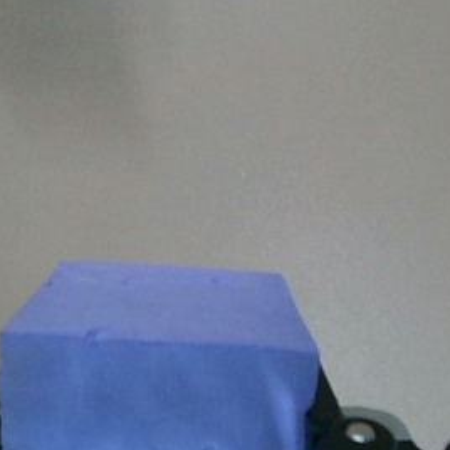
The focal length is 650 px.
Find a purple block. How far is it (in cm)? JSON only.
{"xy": [158, 385], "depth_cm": 11.8}
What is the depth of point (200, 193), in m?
0.376
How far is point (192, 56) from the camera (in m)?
0.368
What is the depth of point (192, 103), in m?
0.371
